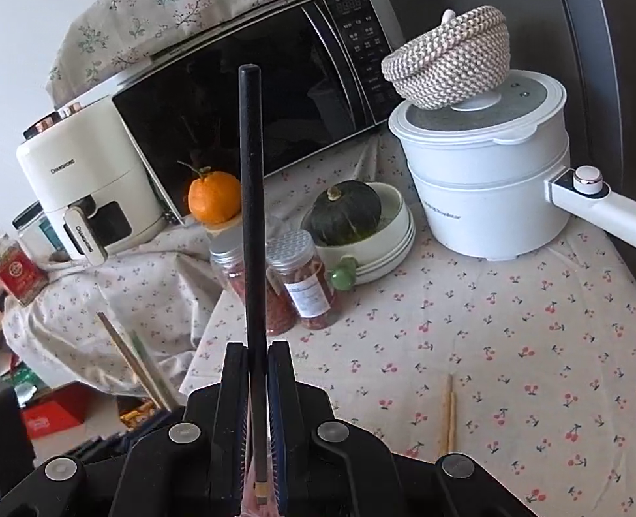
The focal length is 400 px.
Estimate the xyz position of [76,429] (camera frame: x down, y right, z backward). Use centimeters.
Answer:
(50.2, -67.2, -92.4)

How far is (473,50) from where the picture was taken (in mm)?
369

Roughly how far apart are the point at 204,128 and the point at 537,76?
1.632 ft

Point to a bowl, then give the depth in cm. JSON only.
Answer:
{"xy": [392, 232], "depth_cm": 50.2}

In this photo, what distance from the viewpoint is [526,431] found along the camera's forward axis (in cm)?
30.4

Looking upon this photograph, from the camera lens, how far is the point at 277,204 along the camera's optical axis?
0.708 meters

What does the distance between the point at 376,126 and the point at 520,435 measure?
57.9 centimetres

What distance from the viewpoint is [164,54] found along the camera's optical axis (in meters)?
0.519

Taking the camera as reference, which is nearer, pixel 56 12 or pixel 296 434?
pixel 296 434

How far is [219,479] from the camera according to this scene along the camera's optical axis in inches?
2.61

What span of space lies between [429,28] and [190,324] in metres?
0.798

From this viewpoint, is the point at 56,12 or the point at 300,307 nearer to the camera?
the point at 300,307

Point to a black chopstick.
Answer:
[252,211]

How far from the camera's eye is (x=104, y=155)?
0.630 metres

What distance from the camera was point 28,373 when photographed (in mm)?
751

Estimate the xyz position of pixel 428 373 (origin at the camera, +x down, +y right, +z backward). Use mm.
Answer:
(119, 118, -399)

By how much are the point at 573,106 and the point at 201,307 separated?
0.719 m

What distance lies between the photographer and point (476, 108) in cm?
42.6

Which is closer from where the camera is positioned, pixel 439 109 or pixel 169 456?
pixel 169 456
